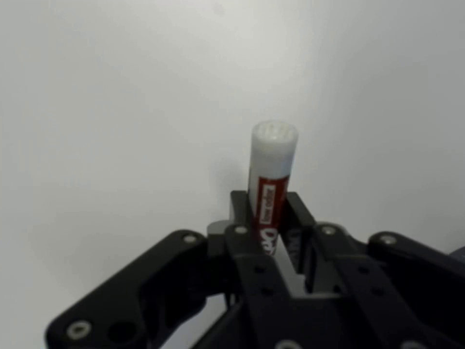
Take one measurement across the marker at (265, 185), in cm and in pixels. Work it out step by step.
Real size ≈ 1.6 cm
Edge pixels: (249, 183), (286, 189)
Size in the image = sqrt((286 - 249)^2 + (189 - 183)^2) = 37 px
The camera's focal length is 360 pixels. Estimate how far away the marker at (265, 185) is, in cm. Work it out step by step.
Distance from the camera = focal length * real size / size in the image = 360 * 1.6 / 37 = 15.6 cm
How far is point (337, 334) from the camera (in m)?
0.083
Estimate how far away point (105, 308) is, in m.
0.089
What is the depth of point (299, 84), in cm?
21.8
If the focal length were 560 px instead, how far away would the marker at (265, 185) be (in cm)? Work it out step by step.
Distance from the camera = focal length * real size / size in the image = 560 * 1.6 / 37 = 24.2 cm
